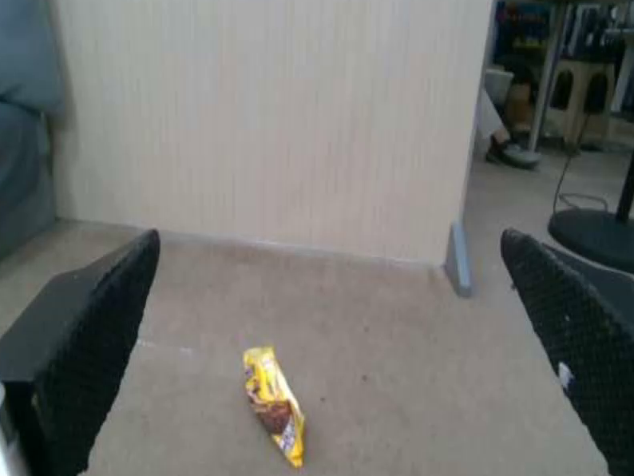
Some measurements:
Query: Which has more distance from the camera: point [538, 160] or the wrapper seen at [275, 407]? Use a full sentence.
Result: Comparing how far the wrapper seen at [275, 407] and point [538, 160] are from the camera, the farther is point [538, 160].
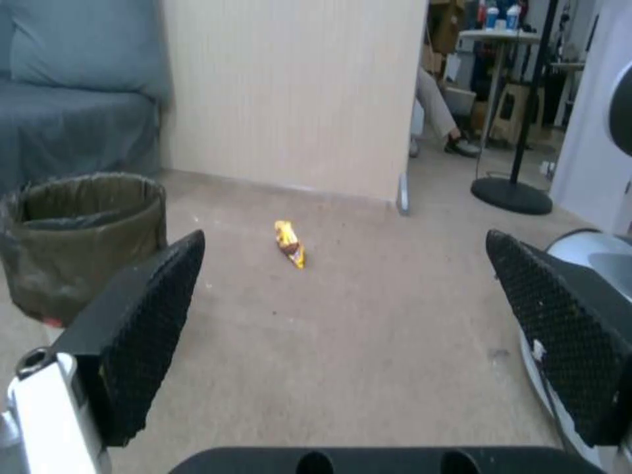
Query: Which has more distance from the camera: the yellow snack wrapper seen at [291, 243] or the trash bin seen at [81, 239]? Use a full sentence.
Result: Comparing how far the trash bin seen at [81, 239] and the yellow snack wrapper seen at [291, 243] are from the camera, the farther is the yellow snack wrapper.
